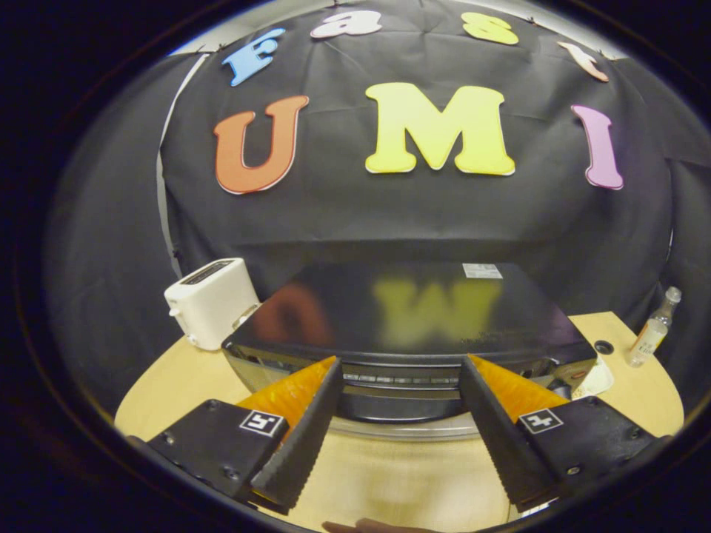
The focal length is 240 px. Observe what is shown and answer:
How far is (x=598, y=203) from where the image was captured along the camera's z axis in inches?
13.48

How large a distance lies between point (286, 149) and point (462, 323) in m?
0.584

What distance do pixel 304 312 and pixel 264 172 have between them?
49.5 cm

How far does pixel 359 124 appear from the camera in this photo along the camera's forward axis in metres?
0.463

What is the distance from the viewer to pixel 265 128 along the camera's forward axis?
1.653 feet

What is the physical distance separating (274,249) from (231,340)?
447 millimetres

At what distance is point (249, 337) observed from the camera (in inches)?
7.62

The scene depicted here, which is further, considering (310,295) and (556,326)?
(310,295)

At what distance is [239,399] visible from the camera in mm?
308

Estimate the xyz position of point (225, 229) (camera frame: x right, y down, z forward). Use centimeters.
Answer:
(-39.3, -12.5, 62.3)

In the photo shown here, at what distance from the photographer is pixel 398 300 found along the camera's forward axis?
0.767ft

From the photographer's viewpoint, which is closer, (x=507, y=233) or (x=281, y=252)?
(x=507, y=233)

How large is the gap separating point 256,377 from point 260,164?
1.881ft

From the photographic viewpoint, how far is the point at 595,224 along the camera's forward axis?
36.9 centimetres

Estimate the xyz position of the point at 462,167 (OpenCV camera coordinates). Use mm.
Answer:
(223, -254, 442)

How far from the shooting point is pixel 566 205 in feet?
1.268

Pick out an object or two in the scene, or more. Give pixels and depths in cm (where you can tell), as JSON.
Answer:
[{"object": "white toaster", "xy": [212, 302], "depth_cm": 42.6}, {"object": "wooden table", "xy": [395, 474]}, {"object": "small clear bottle", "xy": [654, 329]}, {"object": "toaster oven", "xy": [409, 326], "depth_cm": 18.9}]

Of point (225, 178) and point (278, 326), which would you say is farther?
point (225, 178)
